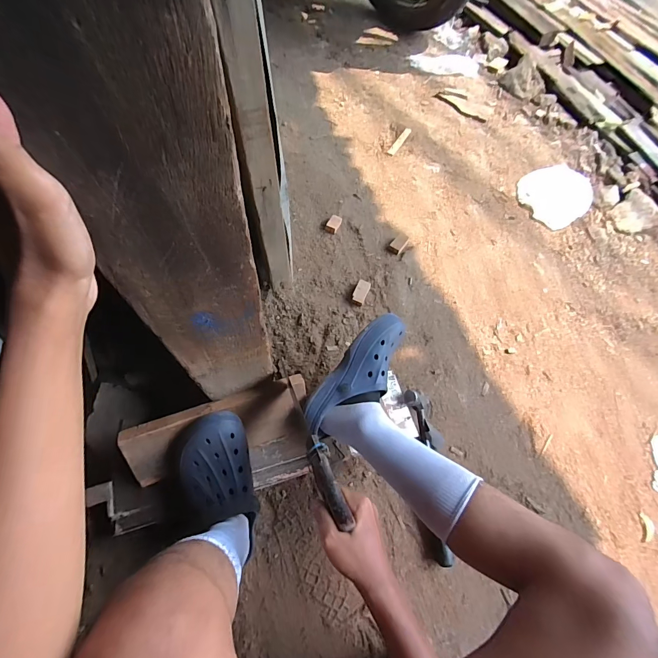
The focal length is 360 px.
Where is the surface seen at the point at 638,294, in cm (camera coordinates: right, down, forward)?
(87.0, -9.8, 102.2)

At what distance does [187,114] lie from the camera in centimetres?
19.2

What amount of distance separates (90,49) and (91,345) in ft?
2.259

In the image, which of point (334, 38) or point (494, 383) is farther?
point (334, 38)

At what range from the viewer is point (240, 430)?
0.579 meters

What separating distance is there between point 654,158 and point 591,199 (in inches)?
11.86

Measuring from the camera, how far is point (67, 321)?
0.215m

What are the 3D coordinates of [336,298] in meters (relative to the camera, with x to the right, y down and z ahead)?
(0.020, -0.078, 0.929)

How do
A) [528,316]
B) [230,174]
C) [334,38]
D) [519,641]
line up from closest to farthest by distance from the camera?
[230,174]
[519,641]
[528,316]
[334,38]

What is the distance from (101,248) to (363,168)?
1024 mm

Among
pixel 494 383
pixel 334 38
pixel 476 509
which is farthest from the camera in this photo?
pixel 334 38

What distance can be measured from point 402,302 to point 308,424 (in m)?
0.440

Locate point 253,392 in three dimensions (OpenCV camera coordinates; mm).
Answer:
(-128, 108, 621)

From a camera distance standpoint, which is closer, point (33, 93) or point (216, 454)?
point (33, 93)

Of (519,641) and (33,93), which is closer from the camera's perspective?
(33,93)

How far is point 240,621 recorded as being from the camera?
59.9cm

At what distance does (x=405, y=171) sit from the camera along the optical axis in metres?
1.142

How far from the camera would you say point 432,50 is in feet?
4.691

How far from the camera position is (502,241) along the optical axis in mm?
1029

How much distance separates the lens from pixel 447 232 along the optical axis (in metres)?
1.039

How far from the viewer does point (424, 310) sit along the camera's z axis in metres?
0.918

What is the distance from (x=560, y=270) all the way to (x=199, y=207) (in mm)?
1061

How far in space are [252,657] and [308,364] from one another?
0.513m
